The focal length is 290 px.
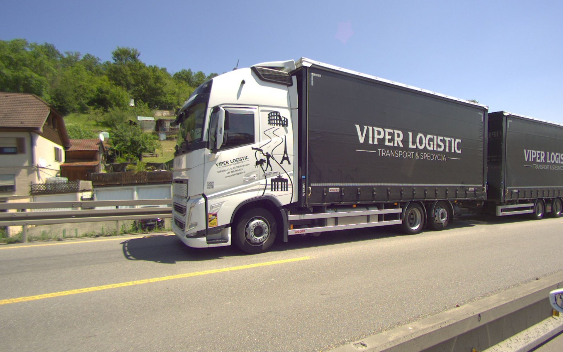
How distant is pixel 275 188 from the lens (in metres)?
6.08

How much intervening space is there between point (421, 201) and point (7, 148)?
29295 mm

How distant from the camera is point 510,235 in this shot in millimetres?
8015

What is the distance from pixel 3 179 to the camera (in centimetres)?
2216

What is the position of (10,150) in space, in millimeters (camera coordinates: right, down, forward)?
(-21138, -2019, 22353)

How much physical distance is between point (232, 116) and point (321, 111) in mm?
2050

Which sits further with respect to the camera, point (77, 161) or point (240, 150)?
point (77, 161)

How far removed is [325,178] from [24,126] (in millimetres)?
26446

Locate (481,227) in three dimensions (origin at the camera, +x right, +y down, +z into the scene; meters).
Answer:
(6.31, 1.52, 9.19)

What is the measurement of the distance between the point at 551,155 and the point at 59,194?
30882mm

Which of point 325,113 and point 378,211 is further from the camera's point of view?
point 378,211

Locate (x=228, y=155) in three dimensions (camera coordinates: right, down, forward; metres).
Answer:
(-1.17, -0.45, 6.11)

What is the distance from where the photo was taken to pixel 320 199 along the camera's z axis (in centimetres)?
667

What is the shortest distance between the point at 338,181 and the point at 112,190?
23722 mm

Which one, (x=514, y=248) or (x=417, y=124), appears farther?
(x=417, y=124)

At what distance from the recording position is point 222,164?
252 inches

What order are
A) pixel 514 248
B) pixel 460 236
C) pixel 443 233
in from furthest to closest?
pixel 443 233 → pixel 460 236 → pixel 514 248

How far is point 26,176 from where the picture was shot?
74.4 ft

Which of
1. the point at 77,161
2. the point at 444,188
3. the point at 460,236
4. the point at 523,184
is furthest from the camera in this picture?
the point at 77,161

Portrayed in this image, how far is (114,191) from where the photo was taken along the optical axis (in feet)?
80.0

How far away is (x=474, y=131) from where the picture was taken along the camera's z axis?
9.73 m

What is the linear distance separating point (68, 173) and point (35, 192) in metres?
8.82

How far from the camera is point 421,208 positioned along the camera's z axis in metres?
8.46
